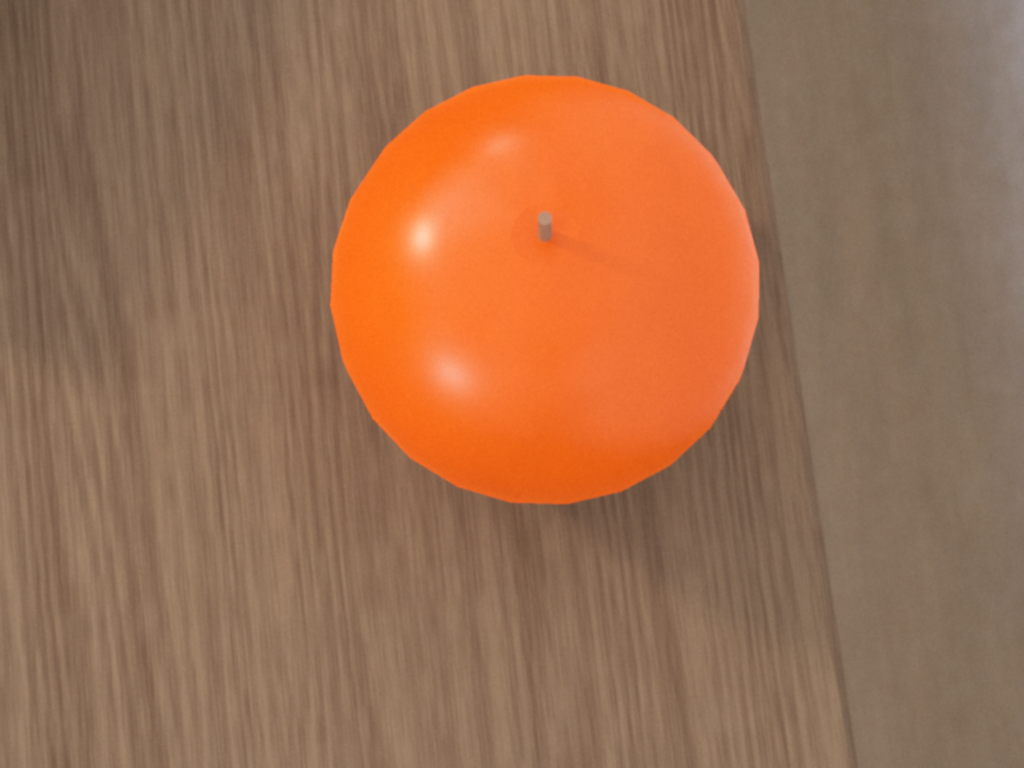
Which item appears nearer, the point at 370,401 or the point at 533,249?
the point at 533,249

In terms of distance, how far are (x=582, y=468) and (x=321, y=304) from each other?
8.9 cm

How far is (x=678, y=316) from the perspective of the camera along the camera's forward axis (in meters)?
0.40

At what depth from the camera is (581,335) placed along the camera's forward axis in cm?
39.1

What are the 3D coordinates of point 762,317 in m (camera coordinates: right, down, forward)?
(0.053, -0.014, 0.467)

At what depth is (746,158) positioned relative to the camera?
0.47 m

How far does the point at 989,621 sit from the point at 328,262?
0.29 meters

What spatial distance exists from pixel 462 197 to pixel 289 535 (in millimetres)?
98

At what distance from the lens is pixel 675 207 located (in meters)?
0.40

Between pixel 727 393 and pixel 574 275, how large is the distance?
46 mm

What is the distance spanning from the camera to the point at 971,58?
606 millimetres

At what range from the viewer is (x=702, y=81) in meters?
0.48

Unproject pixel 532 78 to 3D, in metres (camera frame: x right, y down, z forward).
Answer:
(0.004, -0.058, 0.420)

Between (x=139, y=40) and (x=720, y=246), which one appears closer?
(x=720, y=246)

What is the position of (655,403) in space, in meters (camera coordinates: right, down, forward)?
(0.026, 0.004, 0.400)

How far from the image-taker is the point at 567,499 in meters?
0.42

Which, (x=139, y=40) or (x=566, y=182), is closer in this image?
(x=566, y=182)

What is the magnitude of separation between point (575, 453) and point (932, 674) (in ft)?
1.32

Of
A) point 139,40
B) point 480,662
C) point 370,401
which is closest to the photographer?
point 370,401

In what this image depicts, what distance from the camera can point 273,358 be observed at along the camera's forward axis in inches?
18.38

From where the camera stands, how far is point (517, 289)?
15.39 inches

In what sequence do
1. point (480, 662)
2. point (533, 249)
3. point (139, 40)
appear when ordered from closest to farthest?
point (533, 249)
point (480, 662)
point (139, 40)

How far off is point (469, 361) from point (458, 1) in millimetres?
120
